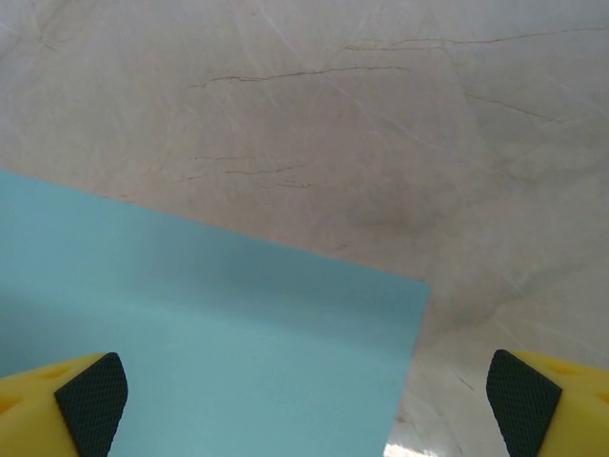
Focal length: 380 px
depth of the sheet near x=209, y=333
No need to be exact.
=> ~13 cm
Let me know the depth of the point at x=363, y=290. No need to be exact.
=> ~12 cm
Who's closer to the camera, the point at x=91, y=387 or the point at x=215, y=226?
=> The point at x=91, y=387
